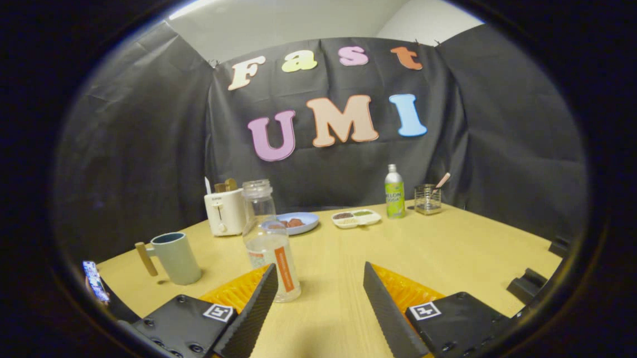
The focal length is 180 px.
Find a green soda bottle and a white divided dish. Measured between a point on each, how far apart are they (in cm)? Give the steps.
Green soda bottle: pixel (394, 192), depth ≈ 54.1 cm
White divided dish: pixel (356, 217), depth ≈ 59.6 cm
Offset in the image plane ≈ 14.7 cm
Depth offset = 59.6 - 54.1 = 5.5 cm
Total distance = √(offset in the image plane² + depth offset²) = √(14.7² + 5.5²) = 15.7 cm
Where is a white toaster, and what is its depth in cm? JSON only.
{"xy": [224, 211], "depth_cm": 53.7}
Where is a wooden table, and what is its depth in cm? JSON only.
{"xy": [455, 249], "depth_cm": 29.3}
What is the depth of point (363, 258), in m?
0.341
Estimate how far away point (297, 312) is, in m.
0.192
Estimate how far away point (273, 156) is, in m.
0.958
